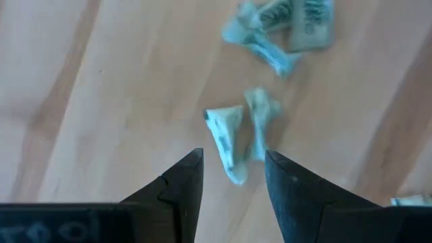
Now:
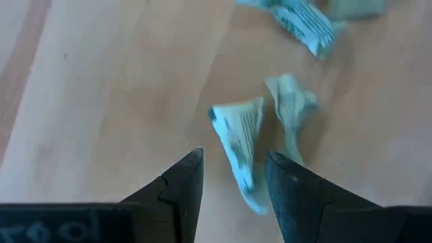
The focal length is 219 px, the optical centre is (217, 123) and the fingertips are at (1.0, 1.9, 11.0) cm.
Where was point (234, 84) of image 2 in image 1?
[222, 95]
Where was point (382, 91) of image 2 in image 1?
[328, 101]
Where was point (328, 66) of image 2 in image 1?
[289, 83]
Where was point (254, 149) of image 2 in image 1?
[235, 140]
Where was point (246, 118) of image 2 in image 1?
[230, 119]
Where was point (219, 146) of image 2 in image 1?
[211, 137]
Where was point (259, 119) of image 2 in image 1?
[238, 120]
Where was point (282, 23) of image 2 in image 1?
[256, 54]
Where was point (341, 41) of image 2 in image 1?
[300, 66]
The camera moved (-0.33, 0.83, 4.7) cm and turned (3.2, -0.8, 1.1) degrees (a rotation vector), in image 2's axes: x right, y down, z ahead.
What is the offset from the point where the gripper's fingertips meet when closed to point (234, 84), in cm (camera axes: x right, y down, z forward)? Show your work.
In image 1: (222, 95)
Lens distortion: small
Without the rotation = (222, 95) rotated by (-3.2, 0.8, -1.1) degrees = (225, 107)
Disparity in y = 107 - 84 = 23 px
Pixels from centre = 107 - 123 = -16 px
Depth = (focal length · move down - pixels from centre · move ahead) / disparity = (219 · 0.83 - (-16) · 4.7) / 23 = (181.77 - (-75.2)) / 23 = 256.97 / 23 = 11.2 cm
Right of the camera = (x - centre x) · depth / focal length = (234 - 217) · 11.2 / 219 = 0.9 cm
Down from the camera = (y - centre y) · depth / focal length = (84 - 123) · 11.2 / 219 = -2.0 cm
From the fingertips = (right, down, depth) - fingertips = (0.9, -2.0, 11.2) - (1.0, 1.9, 11.0) = (-0.1, -3.9, 0.2) cm
Between the fingers? no
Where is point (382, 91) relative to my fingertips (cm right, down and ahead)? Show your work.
In image 1: (328, 101)
Lens distortion: small
Without the rotation = (328, 101) rotated by (-3.2, 0.8, -1.1) degrees = (331, 111)
Disparity in x = 331 - 382 = -51 px
Pixels from centre = 331 - 217 = 114 px
Depth = (focal length · move right - pixels from centre · move ahead) / disparity = (219 · (-0.33) - 114 · 4.7) / (-51) = (-72.27 - 535.8) / (-51) = -608.07 / (-51) = 11.9 cm
Right of the camera = (x - centre x) · depth / focal length = (382 - 217) · 11.9 / 219 = 9.0 cm
Down from the camera = (y - centre y) · depth / focal length = (91 - 123) · 11.9 / 219 = -1.7 cm
From the fingertips = (right, down, depth) - fingertips = (9.0, -1.7, 11.9) - (1.0, 1.9, 11.0) = (8.0, -3.6, 0.9) cm
Between the fingers? no
